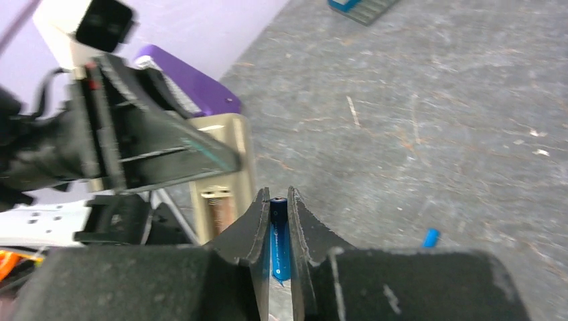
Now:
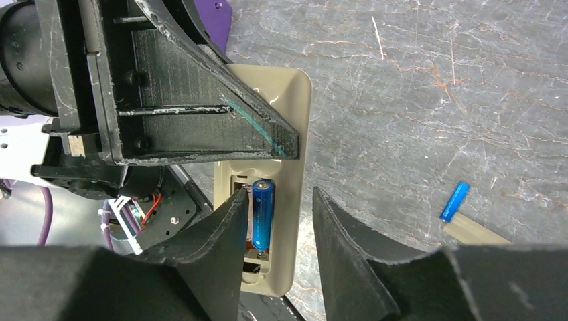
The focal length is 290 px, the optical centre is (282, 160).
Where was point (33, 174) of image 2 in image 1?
[74, 239]
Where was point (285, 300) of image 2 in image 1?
out of view
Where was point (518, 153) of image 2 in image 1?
[479, 198]
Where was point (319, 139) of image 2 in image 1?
[309, 200]
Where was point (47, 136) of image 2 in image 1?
[89, 209]
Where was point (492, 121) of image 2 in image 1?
[454, 171]
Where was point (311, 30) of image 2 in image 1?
[300, 111]
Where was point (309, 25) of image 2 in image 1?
[299, 108]
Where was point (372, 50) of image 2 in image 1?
[349, 122]
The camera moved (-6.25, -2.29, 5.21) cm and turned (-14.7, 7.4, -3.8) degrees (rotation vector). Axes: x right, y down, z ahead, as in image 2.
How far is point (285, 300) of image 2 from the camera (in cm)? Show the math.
Match in image 1: out of view, so can't triangulate
Estimated depth ~ 32.2 cm
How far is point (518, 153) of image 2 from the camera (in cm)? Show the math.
Match in image 1: (479, 198)
Lens distortion: small
Corrected for the turn = (479, 198) rotated by (14.7, -7.4, 3.8) degrees = (427, 134)
Parallax in x = 427 - 518 = -91 px
Pixels from centre = 427 - 282 = 145 px
Depth = (focal length * move right - pixels from centre * move ahead) / parallax = (290 * (-6.25) - 145 * 5.21) / (-91) = (-1812.5 - 755.45) / (-91) = -2567.95 / (-91) = 28.2 cm
